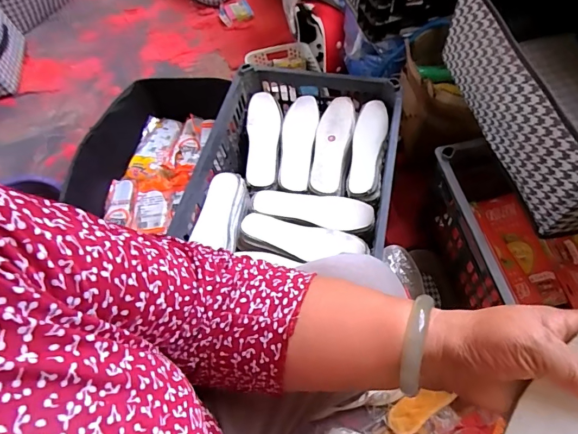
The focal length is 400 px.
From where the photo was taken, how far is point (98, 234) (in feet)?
0.86

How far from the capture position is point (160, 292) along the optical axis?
28.6cm

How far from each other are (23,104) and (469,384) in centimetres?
154.8

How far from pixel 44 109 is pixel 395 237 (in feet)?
3.86

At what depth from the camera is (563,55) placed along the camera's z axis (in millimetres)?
754

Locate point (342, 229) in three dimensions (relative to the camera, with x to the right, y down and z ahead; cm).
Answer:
(9.6, 2.2, 70.9)

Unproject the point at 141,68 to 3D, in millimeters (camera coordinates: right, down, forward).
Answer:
(-490, -499, 1386)

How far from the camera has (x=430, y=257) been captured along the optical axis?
0.84 metres

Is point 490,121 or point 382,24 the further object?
point 382,24

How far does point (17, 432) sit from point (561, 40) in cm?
99.6

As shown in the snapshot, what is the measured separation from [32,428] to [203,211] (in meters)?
0.57

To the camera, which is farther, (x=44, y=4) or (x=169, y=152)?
(x=44, y=4)

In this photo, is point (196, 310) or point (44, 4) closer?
point (196, 310)

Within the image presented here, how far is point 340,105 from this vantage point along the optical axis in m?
0.84

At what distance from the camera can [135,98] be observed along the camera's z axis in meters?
1.06

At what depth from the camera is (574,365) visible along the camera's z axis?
0.23 m

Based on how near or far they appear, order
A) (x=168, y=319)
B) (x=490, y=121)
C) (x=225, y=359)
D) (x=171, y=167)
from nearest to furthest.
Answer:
(x=168, y=319)
(x=225, y=359)
(x=490, y=121)
(x=171, y=167)

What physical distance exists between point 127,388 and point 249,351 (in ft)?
0.33

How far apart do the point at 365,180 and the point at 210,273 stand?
0.46 meters

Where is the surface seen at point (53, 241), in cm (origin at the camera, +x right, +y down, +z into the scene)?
(-12.6, 1.3, 22.7)

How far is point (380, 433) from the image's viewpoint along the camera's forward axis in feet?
2.35

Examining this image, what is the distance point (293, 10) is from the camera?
1.15 m

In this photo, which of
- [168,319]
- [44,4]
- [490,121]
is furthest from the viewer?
[44,4]
